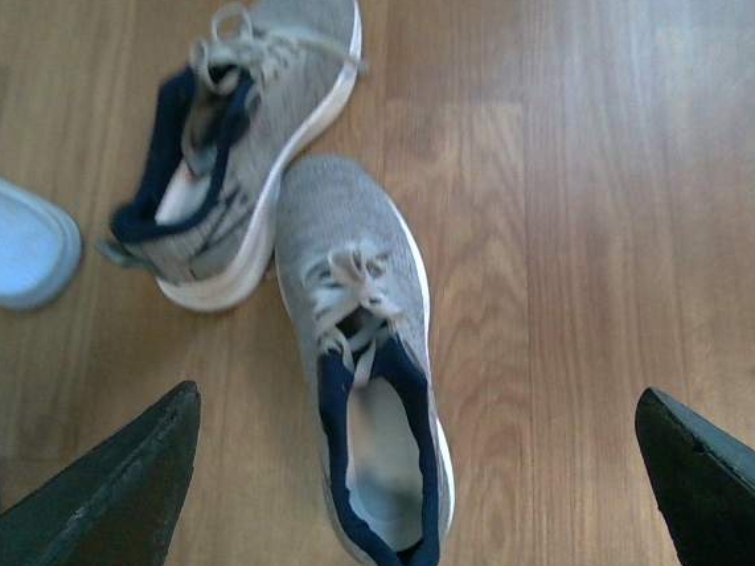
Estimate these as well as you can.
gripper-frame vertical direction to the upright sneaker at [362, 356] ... Down.
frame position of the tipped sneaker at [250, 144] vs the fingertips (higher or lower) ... Higher.
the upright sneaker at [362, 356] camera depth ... 27cm.
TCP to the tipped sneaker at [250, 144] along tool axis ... 26cm.
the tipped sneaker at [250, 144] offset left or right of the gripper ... 9cm to the left.
